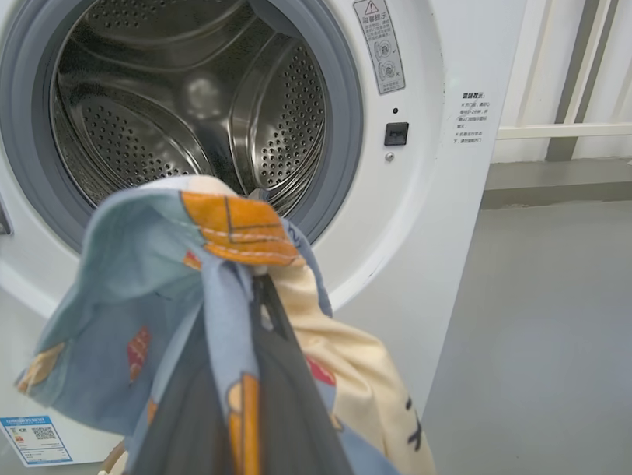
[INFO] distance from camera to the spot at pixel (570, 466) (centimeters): 56
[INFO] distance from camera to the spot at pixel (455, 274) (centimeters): 45
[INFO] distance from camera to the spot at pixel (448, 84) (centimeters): 34
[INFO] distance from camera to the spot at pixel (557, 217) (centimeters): 120
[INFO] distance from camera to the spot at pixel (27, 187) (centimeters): 30
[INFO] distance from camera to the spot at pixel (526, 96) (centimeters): 128
